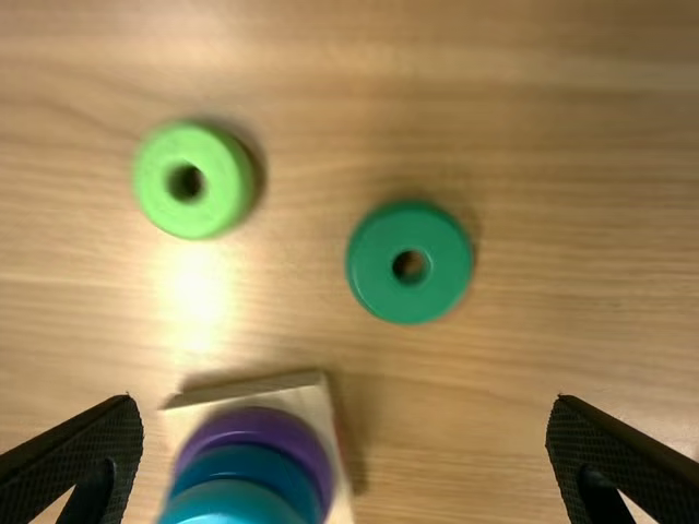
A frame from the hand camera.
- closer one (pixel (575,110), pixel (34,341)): pixel (575,110)
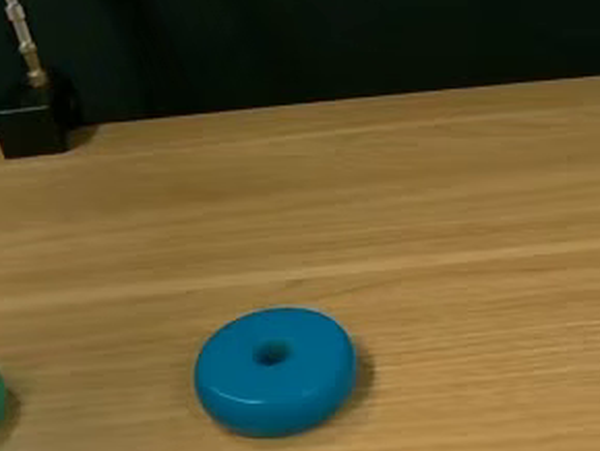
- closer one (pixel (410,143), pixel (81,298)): pixel (81,298)
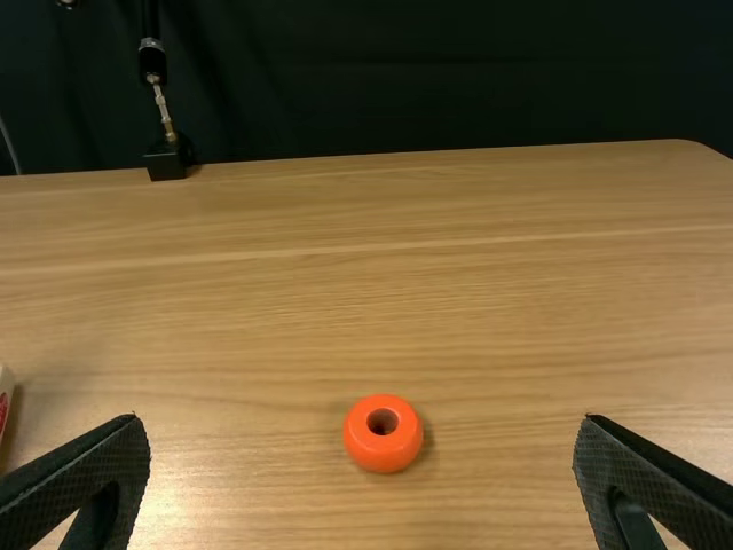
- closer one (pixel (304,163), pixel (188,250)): pixel (188,250)
